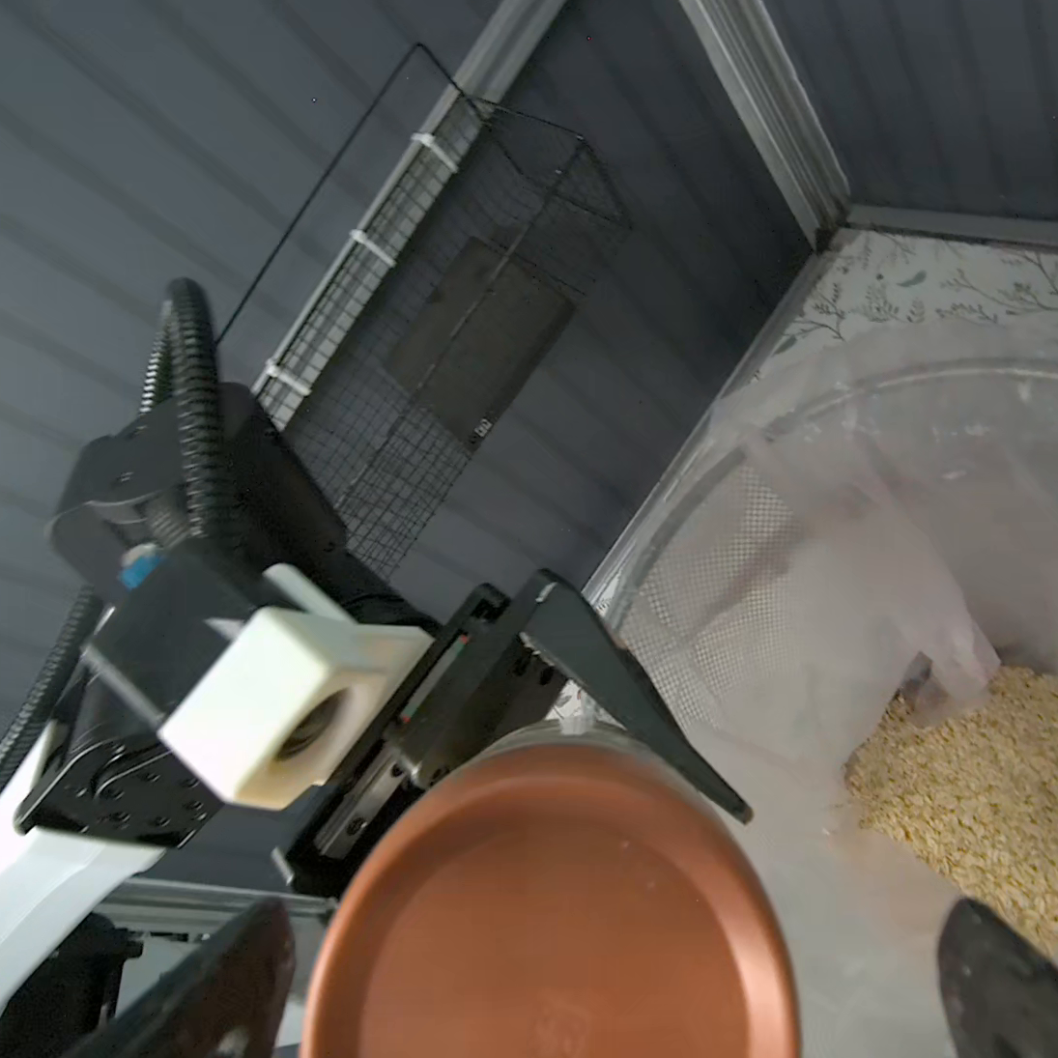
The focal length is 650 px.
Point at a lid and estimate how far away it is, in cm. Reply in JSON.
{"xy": [550, 989], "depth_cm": 9.9}
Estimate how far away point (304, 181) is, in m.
0.503
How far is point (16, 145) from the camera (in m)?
0.419
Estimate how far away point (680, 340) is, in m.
0.743
